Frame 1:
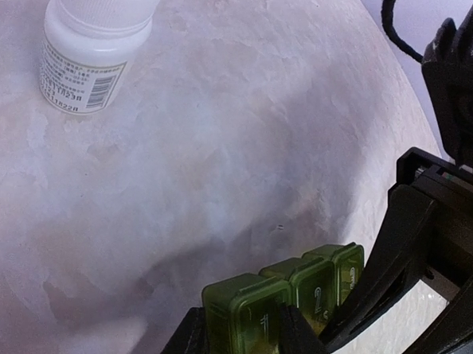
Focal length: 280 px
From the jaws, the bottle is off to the left as seen in the photo.
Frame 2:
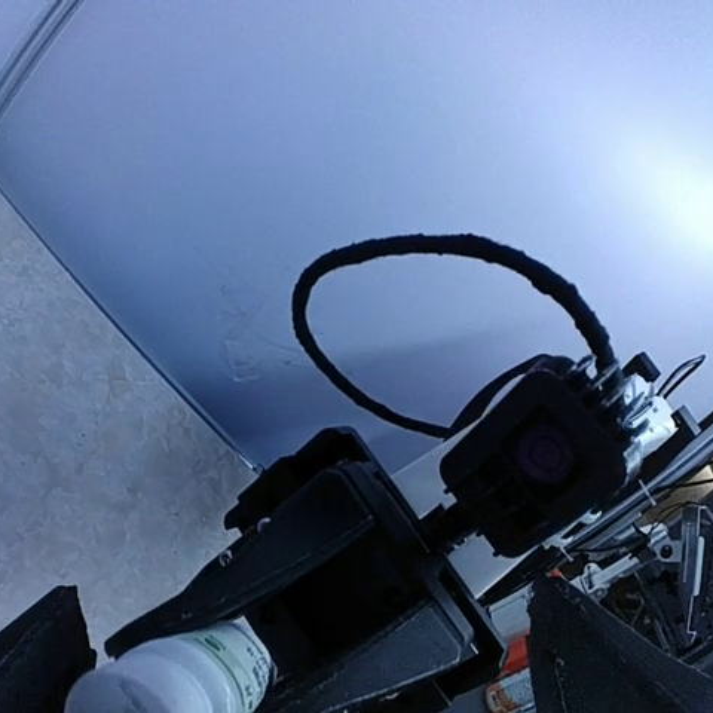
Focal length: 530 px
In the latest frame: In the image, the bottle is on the left.
